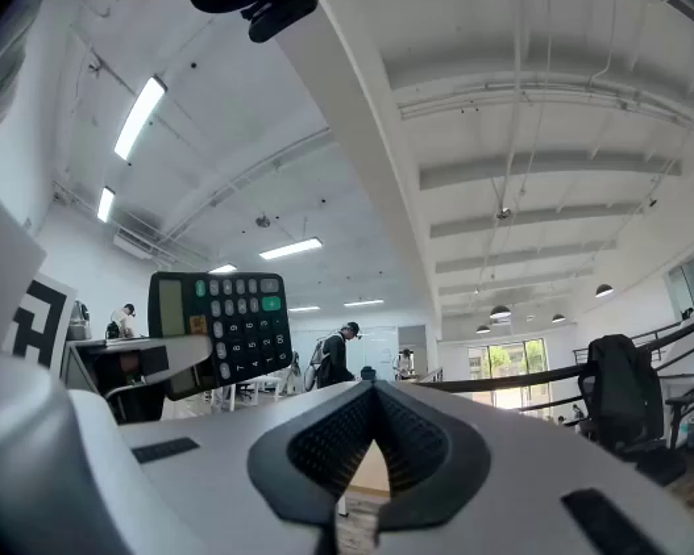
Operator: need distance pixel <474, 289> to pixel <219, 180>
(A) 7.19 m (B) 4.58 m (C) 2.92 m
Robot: (A)
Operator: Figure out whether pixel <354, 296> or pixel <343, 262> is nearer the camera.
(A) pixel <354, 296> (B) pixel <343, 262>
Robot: (B)
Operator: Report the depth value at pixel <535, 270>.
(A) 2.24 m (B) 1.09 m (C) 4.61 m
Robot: (C)
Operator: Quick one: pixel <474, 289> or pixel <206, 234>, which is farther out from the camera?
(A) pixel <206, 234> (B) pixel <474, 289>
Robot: (B)
